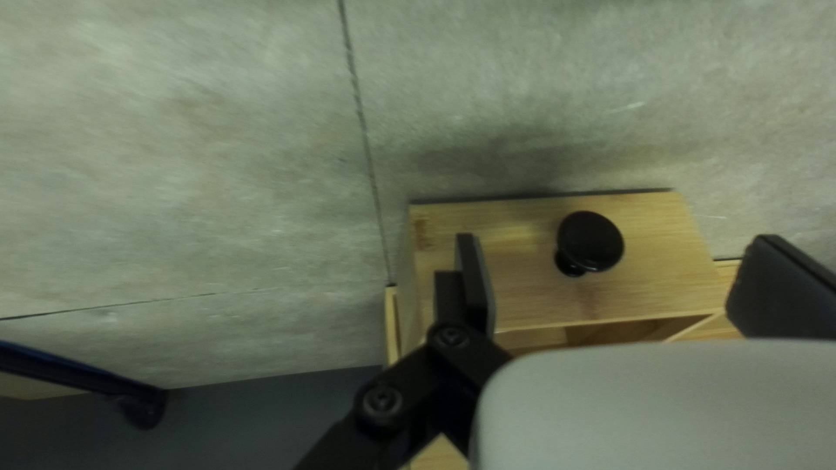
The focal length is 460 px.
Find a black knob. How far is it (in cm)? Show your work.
Location: (590, 240)
Edges: (557, 243), (623, 243)
Size in the image = 623 - 557 = 66 px
Real size ≈ 3.0 cm
Depth = focal length × real size / size in the image = 460 × 3.0 / 66 = 20.9 cm
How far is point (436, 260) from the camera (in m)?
0.22
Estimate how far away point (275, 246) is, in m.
0.27
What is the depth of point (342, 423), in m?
0.10
